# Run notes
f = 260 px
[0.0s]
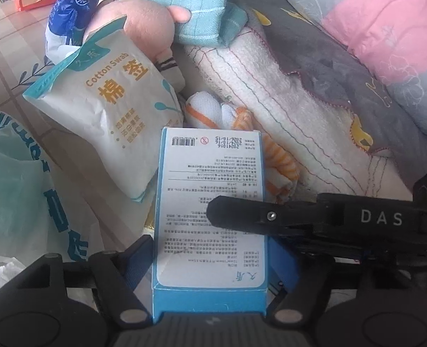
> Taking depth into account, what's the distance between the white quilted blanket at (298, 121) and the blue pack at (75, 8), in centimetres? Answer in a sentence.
It comes to 24.4 cm.
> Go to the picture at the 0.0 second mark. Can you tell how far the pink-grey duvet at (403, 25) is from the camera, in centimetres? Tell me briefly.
30.1 cm from the camera.
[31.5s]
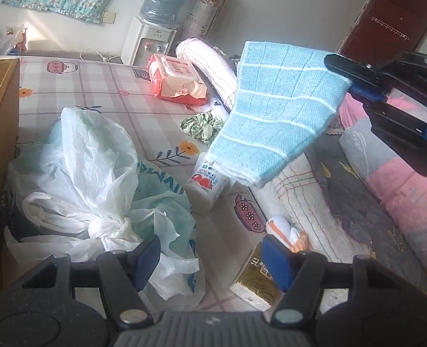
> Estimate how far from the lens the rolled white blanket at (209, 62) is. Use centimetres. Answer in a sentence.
It's about 60.7 cm away.
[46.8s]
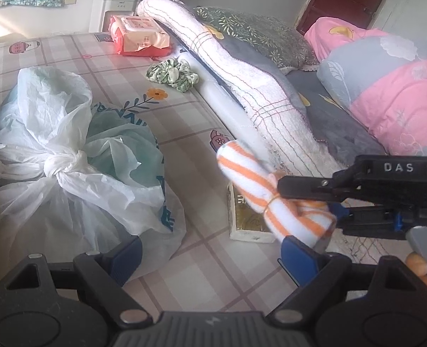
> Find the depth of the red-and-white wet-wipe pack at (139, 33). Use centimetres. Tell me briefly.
Approximately 47.2 cm.
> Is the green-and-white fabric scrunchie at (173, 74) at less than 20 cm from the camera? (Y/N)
N
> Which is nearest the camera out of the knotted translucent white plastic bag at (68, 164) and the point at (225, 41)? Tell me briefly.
Closer: the knotted translucent white plastic bag at (68, 164)
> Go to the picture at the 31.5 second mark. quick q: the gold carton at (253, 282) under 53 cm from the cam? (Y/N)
Y
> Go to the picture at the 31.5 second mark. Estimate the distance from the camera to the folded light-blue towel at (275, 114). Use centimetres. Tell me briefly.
Close to 21.9 cm.
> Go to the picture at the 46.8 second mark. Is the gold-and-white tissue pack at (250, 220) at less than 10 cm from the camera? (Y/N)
N
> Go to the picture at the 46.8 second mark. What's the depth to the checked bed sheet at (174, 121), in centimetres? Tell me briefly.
38.7 cm from the camera.
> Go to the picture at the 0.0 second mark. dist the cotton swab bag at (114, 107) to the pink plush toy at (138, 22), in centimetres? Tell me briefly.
Around 10.4 cm, point to point.
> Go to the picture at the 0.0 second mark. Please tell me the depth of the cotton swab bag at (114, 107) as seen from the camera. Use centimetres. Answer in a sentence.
I'd say 16.6 cm.
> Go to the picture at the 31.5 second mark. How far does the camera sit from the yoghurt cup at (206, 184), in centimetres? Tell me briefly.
33.5 cm from the camera.
